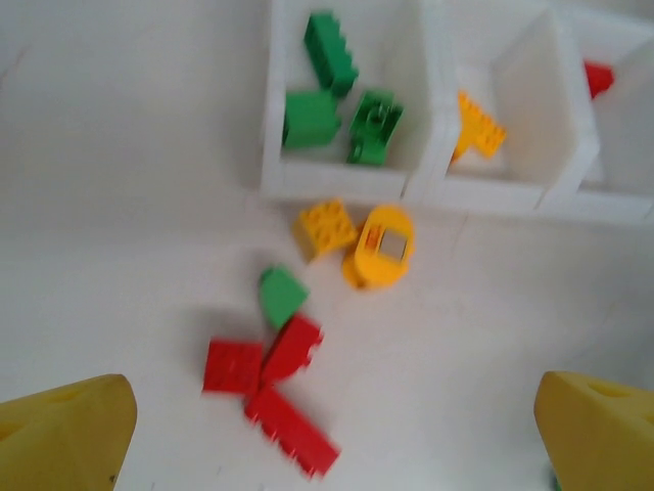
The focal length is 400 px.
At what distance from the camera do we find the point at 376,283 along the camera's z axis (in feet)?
0.928

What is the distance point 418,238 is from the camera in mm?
335

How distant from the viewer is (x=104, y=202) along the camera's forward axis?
278 millimetres

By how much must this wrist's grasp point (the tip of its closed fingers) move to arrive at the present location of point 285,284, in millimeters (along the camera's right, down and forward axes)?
(-29, -9, 171)

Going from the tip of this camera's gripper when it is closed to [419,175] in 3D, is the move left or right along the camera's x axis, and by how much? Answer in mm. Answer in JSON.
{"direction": "right", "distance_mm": 65}

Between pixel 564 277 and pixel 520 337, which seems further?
pixel 564 277

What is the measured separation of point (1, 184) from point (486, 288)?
14.48 inches

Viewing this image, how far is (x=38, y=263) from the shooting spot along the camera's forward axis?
258 millimetres

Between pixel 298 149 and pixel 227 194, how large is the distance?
0.225ft

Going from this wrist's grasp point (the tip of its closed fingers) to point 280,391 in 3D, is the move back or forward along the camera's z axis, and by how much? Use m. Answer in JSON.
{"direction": "forward", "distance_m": 0.182}

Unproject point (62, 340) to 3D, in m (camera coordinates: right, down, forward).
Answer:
(-0.166, 0.060, 0.250)

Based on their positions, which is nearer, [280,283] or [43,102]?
[280,283]

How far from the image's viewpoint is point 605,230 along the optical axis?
0.392m

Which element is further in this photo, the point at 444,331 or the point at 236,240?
the point at 444,331

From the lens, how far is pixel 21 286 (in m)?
0.252

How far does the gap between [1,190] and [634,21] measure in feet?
1.752

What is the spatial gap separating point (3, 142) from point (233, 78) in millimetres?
169

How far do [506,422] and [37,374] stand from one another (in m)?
0.331

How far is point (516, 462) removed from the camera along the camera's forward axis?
0.307m

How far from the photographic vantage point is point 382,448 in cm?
28.4

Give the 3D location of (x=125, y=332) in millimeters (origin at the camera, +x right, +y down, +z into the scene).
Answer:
(-132, 57, 261)

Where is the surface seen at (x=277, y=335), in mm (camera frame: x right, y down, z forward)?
(-35, 64, 285)

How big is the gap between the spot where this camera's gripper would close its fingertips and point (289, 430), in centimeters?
16.9

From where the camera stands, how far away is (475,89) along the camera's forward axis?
0.392 meters

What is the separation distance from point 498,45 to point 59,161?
0.381m

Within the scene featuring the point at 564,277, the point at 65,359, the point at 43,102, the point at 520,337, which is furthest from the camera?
the point at 564,277

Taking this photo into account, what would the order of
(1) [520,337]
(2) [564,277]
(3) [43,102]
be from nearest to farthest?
1. (3) [43,102]
2. (1) [520,337]
3. (2) [564,277]
